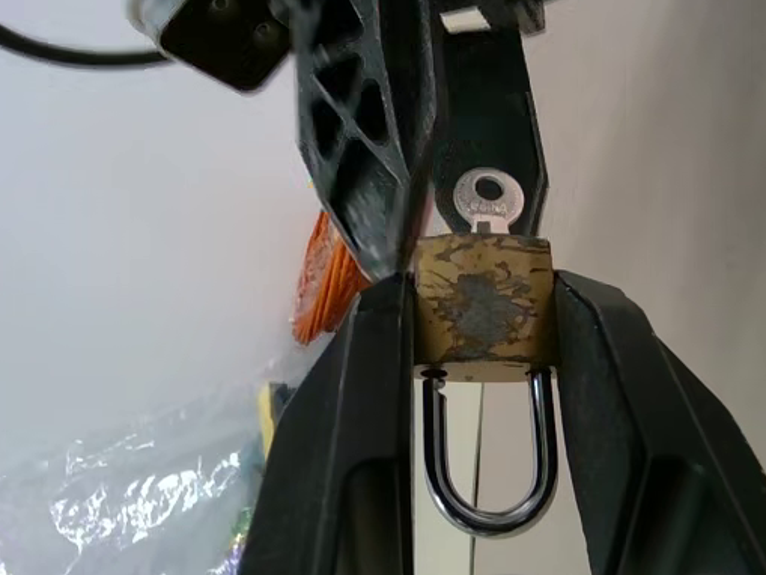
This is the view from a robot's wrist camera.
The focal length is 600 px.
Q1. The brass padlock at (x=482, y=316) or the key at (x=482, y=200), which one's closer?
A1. the brass padlock

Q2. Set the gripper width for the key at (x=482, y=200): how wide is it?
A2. approximately 14 millimetres

